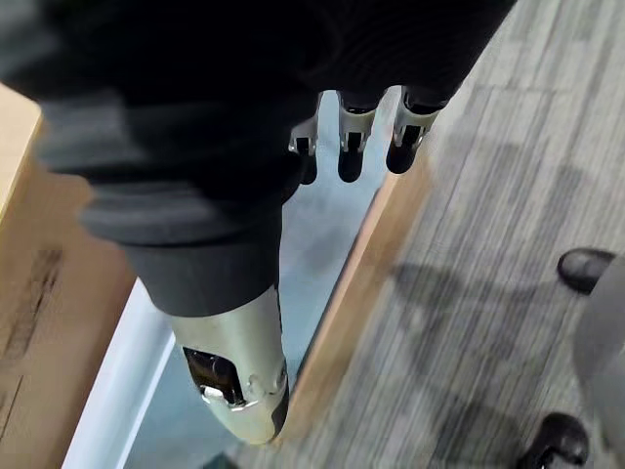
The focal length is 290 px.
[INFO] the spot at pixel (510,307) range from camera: 50 cm.
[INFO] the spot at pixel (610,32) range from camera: 50 cm.
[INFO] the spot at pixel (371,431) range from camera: 55 cm.
